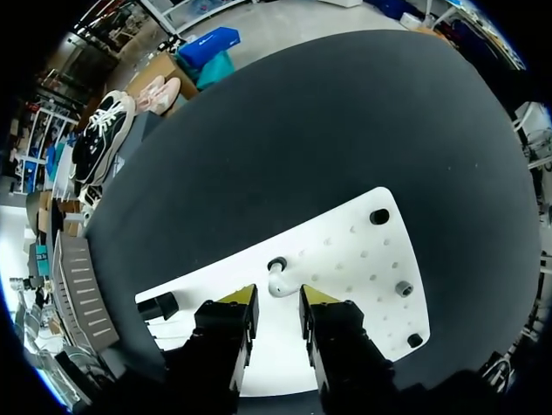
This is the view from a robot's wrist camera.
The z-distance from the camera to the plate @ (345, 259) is 0.12 m.
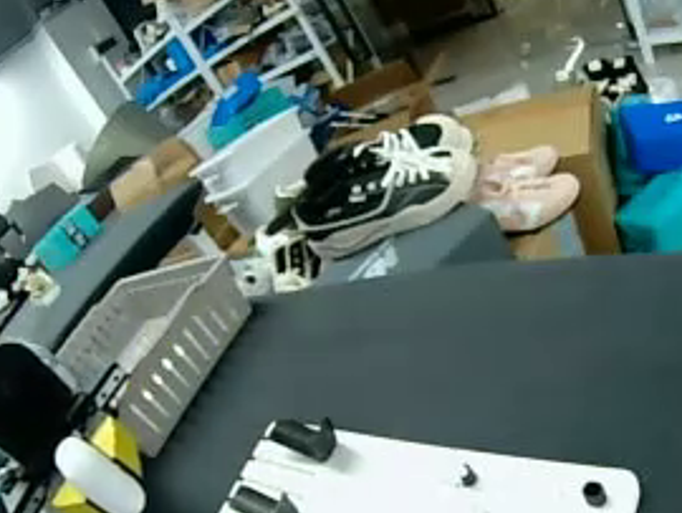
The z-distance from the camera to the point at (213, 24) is 3.95 m.
